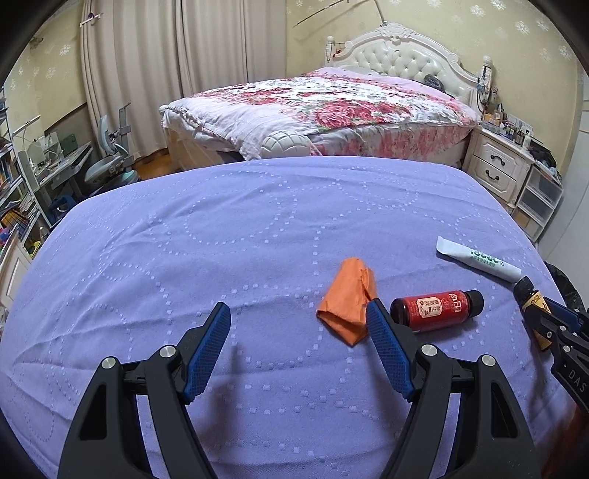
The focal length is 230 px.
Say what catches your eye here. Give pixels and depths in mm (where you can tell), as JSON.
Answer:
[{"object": "small red bottle", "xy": [436, 308], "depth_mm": 113}, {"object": "crumpled orange paper", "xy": [348, 299], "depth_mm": 132}, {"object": "purple cloth", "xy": [184, 240], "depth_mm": 192}, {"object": "floral bed", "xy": [324, 107], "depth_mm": 512}, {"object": "white tube", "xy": [479, 260], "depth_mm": 148}, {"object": "white nightstand", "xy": [497, 166]}]

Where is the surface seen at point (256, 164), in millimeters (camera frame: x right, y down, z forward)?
(-57, -112, 289)

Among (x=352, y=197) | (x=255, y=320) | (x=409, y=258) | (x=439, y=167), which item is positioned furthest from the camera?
(x=439, y=167)

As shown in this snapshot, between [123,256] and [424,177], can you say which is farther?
[424,177]

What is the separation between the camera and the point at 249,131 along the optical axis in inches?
16.32

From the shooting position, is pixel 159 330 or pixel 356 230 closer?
pixel 159 330

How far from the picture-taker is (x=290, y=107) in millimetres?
488

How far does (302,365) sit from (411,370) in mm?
68

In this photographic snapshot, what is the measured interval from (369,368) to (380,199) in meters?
0.171

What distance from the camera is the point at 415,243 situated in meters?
0.180

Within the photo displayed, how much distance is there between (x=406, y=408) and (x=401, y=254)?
0.118 meters

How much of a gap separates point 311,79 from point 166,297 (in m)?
2.030

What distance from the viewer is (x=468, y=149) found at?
120.4 cm

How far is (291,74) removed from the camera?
2434mm

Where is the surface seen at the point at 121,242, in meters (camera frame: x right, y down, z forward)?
(-0.195, -0.006, 0.194)

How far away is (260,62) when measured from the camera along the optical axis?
208.7 centimetres

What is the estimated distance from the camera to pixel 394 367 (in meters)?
0.074

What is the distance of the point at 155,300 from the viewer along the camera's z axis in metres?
0.146
